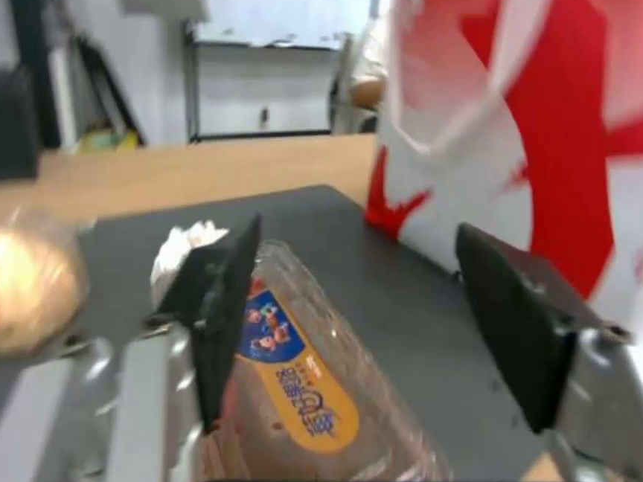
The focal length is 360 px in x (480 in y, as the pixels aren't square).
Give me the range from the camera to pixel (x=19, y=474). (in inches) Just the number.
2.5
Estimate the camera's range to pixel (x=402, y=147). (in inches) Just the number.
14.3
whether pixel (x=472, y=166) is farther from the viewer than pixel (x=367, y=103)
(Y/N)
N.
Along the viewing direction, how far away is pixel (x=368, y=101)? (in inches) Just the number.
78.5
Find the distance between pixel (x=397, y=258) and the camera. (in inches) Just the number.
15.3
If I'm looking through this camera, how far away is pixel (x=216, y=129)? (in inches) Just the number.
117.1
